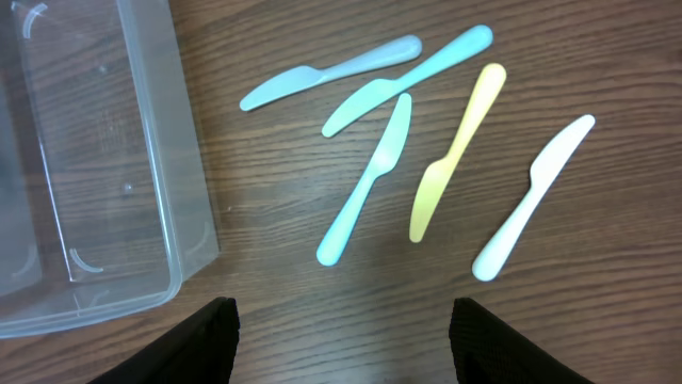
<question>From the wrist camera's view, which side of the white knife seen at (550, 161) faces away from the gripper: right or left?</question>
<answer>right</answer>
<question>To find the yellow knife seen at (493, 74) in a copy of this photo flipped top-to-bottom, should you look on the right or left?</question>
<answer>right</answer>
